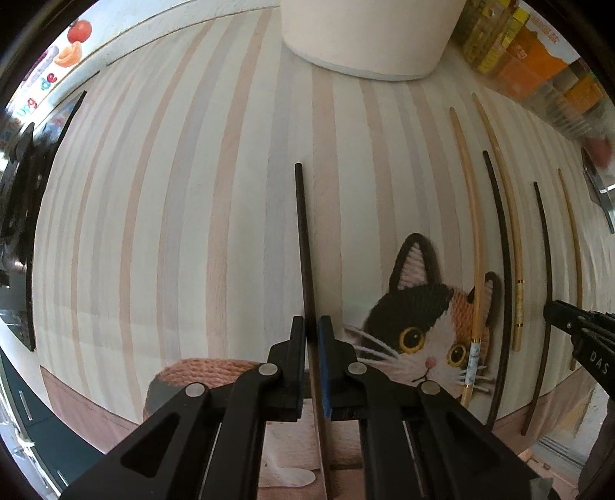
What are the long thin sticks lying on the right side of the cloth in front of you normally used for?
They look like chopsticks, which are used for picking up food and eating.

distance from camera to the striped mat located at [173, 192]? Give it in meters. Return JSON.
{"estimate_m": 0.138}

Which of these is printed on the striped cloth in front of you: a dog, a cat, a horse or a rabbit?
Cat

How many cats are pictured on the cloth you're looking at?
There is one cat pictured on the cloth.

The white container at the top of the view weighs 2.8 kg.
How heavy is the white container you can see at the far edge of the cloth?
2.8 kg

